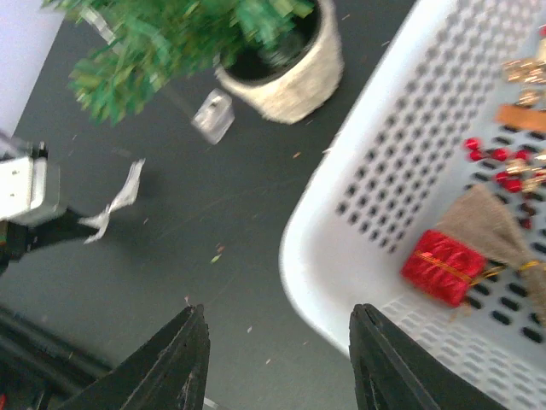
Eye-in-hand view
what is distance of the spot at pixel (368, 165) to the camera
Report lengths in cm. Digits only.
17.2
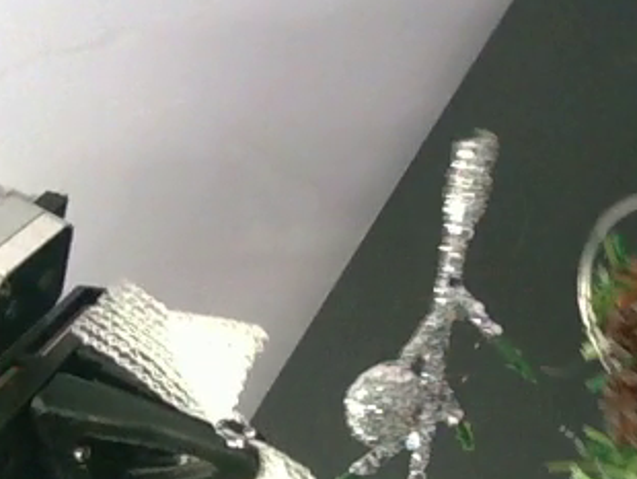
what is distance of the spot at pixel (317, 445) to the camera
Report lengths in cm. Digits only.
64.8
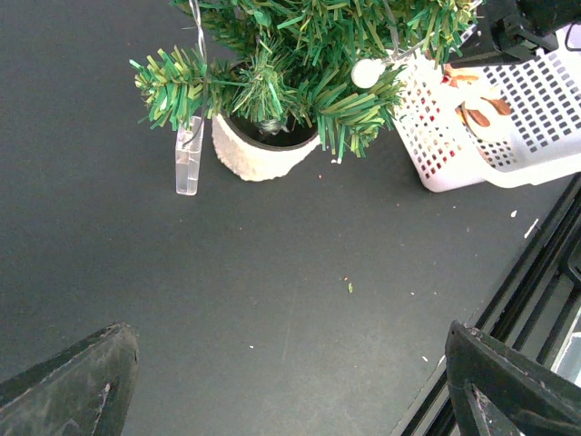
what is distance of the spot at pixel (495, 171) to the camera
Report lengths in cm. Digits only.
31.0
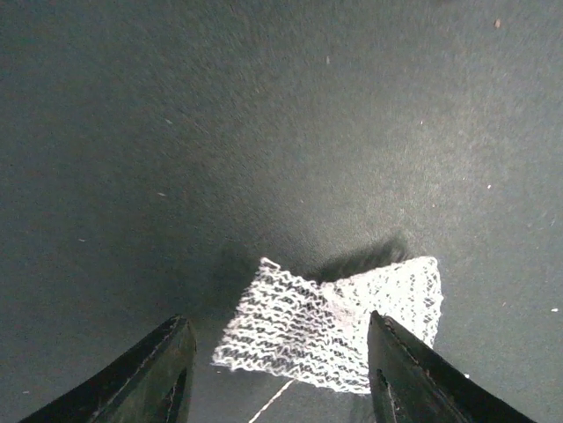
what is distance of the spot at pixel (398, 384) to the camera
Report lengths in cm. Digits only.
7.5
